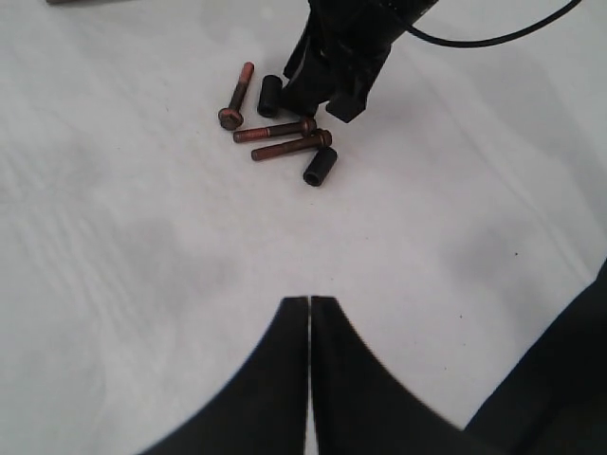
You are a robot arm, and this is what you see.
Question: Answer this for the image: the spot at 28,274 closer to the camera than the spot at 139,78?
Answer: yes

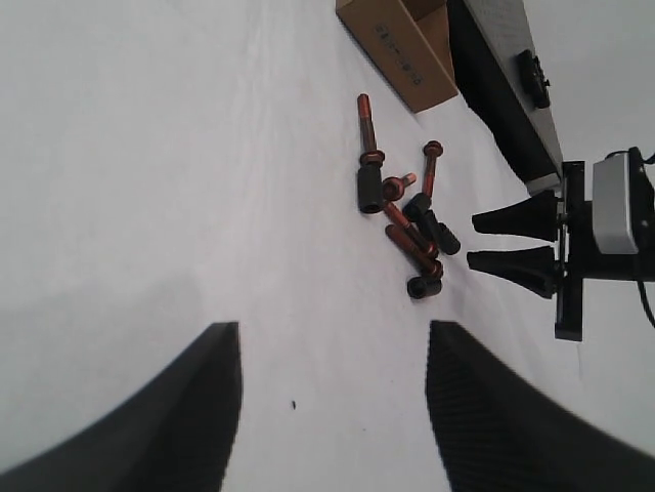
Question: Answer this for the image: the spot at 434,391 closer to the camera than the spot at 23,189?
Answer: yes

